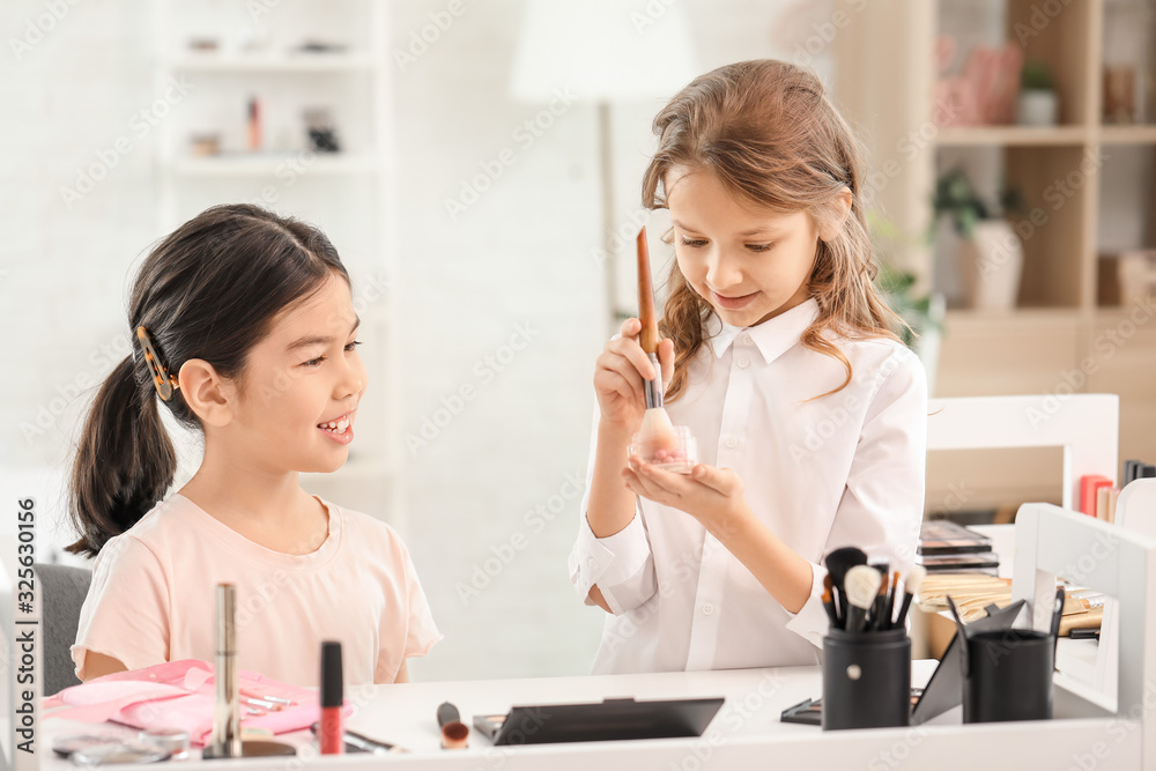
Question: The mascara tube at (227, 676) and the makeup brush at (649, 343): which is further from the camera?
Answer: The makeup brush

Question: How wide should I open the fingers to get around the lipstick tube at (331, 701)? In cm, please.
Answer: Approx. 1.5 centimetres

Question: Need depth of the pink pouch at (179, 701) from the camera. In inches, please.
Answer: Approx. 52.8 inches

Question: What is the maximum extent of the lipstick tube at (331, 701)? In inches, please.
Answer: Approx. 3.1 inches

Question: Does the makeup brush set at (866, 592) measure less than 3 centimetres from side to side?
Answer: No

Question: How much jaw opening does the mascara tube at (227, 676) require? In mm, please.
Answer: Approx. 15 millimetres

